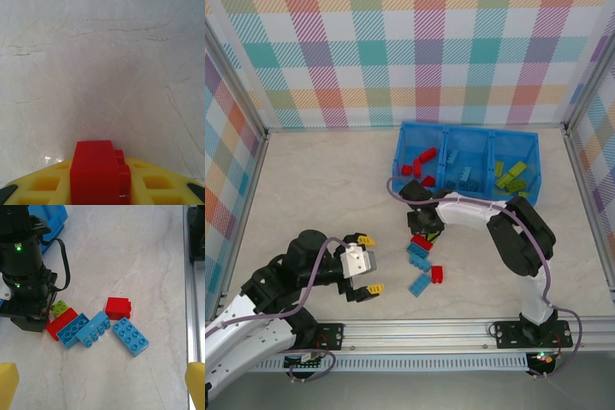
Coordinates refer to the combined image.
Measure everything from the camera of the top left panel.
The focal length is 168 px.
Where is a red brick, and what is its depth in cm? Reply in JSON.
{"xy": [98, 170], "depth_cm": 6.6}
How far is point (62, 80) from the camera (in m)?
0.09
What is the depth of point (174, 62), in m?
0.09
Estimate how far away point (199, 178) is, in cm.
9.3
